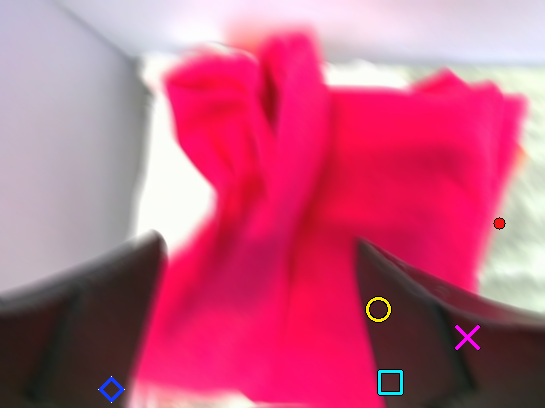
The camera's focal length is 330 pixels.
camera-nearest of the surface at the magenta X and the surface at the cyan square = surface at the magenta X
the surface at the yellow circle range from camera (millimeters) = 116
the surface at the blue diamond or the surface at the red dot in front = surface at the blue diamond
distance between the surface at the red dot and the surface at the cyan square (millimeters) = 209
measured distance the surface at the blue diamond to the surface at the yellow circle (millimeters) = 91
